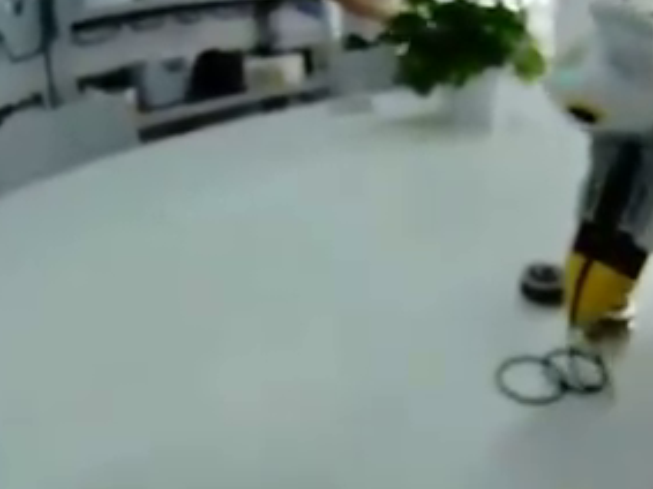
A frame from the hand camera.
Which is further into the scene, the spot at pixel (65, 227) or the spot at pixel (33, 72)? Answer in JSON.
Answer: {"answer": "spot at pixel (33, 72)"}
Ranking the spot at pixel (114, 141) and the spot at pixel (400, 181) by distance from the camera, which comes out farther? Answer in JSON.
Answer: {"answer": "spot at pixel (114, 141)"}
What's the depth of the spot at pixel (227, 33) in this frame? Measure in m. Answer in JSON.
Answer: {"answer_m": 2.81}
